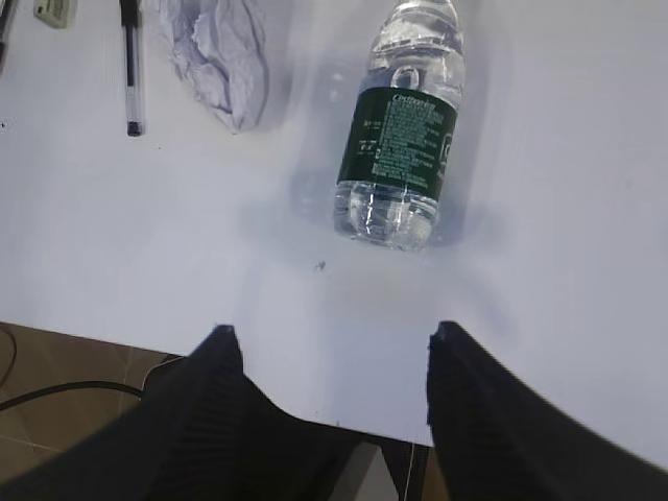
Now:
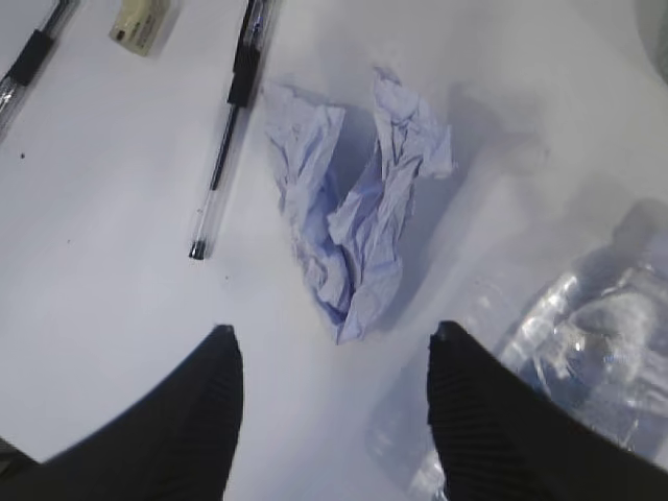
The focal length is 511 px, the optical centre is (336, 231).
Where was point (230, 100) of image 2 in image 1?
[123, 23]
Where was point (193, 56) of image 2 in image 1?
[94, 13]
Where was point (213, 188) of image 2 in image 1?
[130, 85]
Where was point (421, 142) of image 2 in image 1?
out of view
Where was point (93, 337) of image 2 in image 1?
[81, 227]
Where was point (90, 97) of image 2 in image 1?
[36, 69]
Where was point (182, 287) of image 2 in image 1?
[131, 163]
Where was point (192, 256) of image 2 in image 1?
[130, 133]
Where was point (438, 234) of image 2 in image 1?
[290, 47]
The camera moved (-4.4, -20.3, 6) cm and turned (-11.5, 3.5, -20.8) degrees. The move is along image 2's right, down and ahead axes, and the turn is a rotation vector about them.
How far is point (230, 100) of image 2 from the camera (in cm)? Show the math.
Same point in image 1: (123, 23)
Lens distortion: small
With the camera's turn undone = (123, 23) rotated by (11.5, -3.5, 20.8) degrees = (178, -197)
Shift in y = -197 − 100 = -297 px
Pixels from centre = -197 − 231 = -428 px
Depth = (focal length × move down − pixels from centre × move ahead) / shift = (511 × (-20.3) − (-428) × 6) / (-297) = (-10373.3 − (-2568)) / (-297) = -7805.3 / (-297) = 26.3 cm
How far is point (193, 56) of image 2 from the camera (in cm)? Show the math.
Same point in image 1: (94, 13)
Lens distortion: small
With the camera's turn undone = (94, 13) rotated by (11.5, -3.5, 20.8) degrees = (149, -224)
Shift in y = -224 − 56 = -280 px
Pixels from centre = -224 − 231 = -455 px
Depth = (focal length × move down − pixels from centre × move ahead) / shift = (511 × (-20.3) − (-455) × 6) / (-280) = (-10373.3 − (-2730)) / (-280) = -7643.3 / (-280) = 27.3 cm
